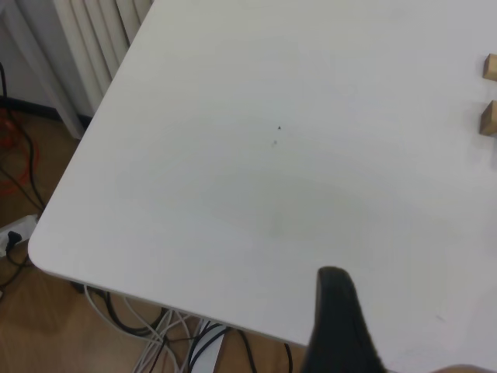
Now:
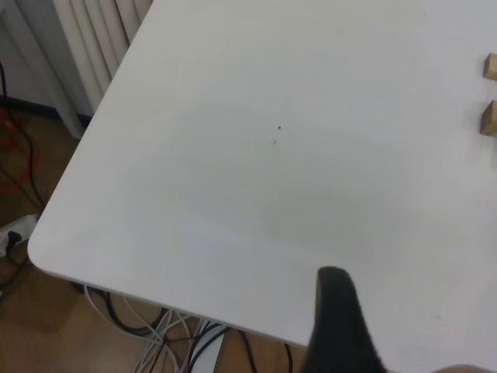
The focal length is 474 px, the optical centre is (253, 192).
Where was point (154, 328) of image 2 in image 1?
[154, 328]
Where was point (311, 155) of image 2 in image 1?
[311, 155]
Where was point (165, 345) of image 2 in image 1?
[165, 345]
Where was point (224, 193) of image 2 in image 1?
[224, 194]
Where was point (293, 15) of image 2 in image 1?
[293, 15]
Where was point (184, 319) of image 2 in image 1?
[184, 320]
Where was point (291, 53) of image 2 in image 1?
[291, 53]
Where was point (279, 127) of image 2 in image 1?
[279, 127]
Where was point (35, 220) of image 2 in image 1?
[35, 220]
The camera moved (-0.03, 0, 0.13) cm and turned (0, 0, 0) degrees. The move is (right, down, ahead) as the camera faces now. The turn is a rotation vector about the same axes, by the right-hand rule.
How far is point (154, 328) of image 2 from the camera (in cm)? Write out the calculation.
Match in image 1: (154, 328)
Lens distortion: small
Without the rotation = (154, 328) rotated by (0, 0, 0) degrees = (154, 328)
Shift in x = 154 - 154 = 0 px, too small to triangulate
Estimated depth: about 144.9 cm
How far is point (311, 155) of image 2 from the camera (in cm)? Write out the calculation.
Match in image 1: (311, 155)
Lens distortion: small
Without the rotation = (311, 155) rotated by (0, 0, 0) degrees = (311, 155)
Shift in x = 311 - 311 = 0 px, too small to triangulate
Estimated depth: about 55.6 cm
